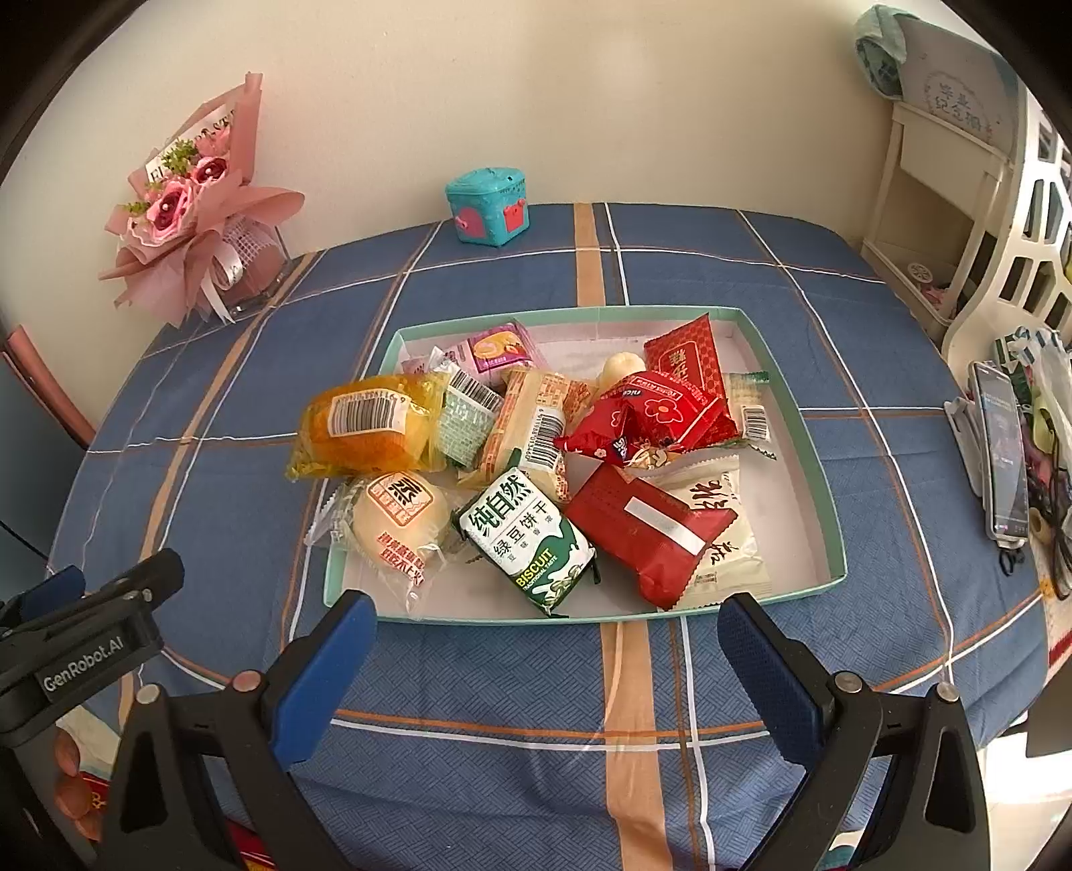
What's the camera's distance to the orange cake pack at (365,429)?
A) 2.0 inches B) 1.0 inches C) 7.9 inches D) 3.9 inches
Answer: C) 7.9 inches
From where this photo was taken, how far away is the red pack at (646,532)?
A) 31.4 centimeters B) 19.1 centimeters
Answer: B) 19.1 centimeters
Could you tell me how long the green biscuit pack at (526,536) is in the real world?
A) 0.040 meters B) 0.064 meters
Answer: B) 0.064 meters
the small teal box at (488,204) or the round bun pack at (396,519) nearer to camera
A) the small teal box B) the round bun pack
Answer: B) the round bun pack
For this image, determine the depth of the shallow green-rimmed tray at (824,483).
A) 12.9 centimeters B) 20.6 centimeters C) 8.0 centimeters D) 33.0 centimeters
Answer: B) 20.6 centimeters
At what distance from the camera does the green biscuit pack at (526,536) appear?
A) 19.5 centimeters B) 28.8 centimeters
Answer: A) 19.5 centimeters
